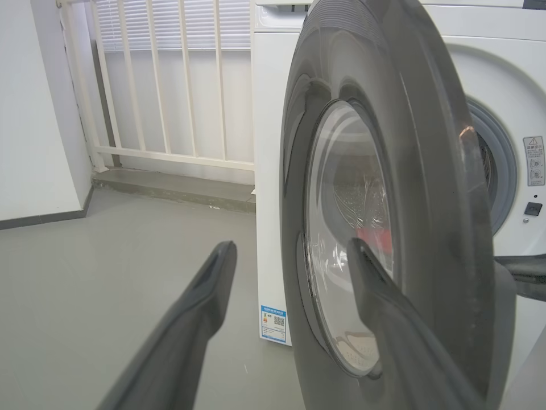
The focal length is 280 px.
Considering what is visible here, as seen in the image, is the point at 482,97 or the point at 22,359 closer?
the point at 482,97

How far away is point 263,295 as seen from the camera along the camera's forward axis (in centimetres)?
66.1

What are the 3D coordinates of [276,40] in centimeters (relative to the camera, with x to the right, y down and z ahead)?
(0.6, -26.6, 46.0)

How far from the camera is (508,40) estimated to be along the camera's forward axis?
34.6 cm

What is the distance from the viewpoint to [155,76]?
1.513 metres

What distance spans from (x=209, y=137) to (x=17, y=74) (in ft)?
2.671

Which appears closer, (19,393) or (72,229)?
(19,393)

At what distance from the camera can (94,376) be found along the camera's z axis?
2.198 ft

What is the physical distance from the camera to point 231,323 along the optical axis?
0.813 meters

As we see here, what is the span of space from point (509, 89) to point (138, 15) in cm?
162.4

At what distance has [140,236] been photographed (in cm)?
133.5

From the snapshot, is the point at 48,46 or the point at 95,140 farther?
the point at 95,140

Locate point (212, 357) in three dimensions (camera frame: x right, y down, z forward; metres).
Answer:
(-0.155, 0.391, 0.706)

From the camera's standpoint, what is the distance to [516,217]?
423mm

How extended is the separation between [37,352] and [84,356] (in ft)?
0.437

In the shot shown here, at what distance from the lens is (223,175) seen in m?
1.706

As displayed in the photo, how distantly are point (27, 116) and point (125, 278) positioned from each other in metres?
0.878
